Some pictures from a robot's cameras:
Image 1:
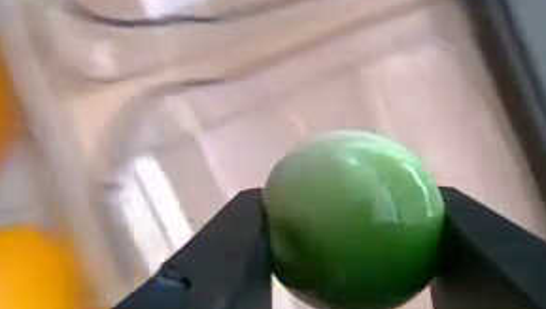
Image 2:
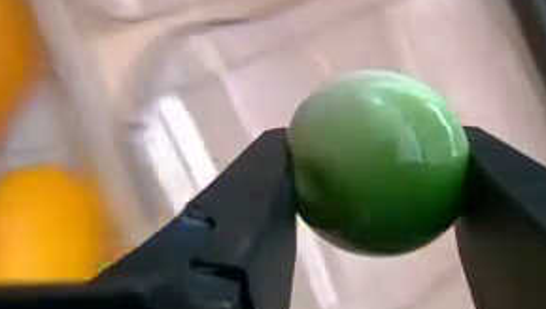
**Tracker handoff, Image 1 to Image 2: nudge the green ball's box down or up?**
Up

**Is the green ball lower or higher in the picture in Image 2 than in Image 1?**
Higher

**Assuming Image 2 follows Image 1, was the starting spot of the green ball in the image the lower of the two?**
Yes

